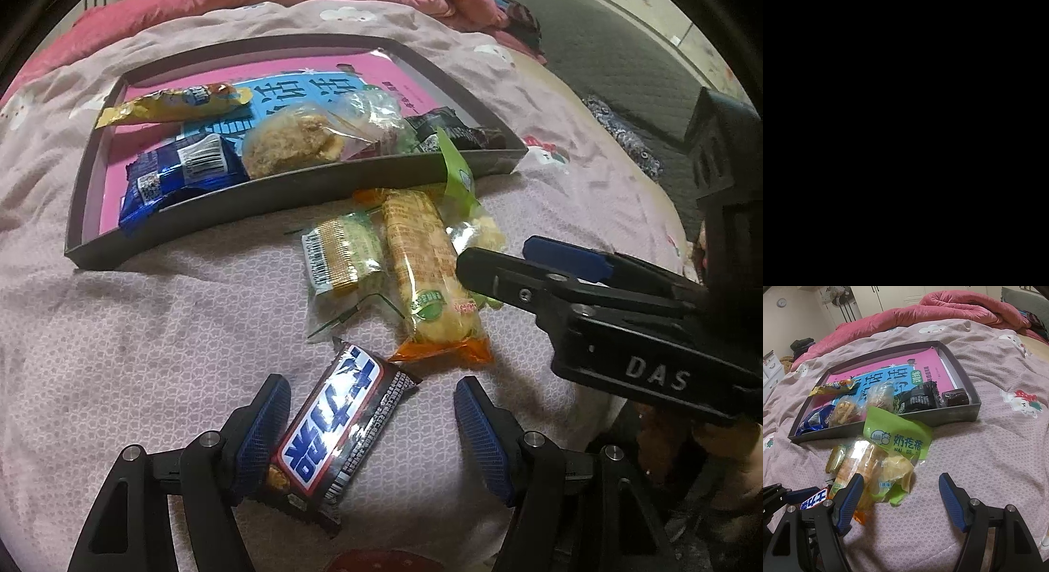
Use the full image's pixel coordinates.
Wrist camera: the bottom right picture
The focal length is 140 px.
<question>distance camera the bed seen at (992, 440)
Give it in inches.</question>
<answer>5.1 inches.</answer>
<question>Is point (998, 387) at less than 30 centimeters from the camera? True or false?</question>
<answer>True.</answer>
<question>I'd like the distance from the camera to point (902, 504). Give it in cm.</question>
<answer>11.5 centimeters.</answer>
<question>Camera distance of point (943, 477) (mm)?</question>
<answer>105 millimeters.</answer>
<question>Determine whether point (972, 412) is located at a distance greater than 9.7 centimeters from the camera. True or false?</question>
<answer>True.</answer>
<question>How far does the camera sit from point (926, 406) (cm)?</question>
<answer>14.5 centimeters.</answer>
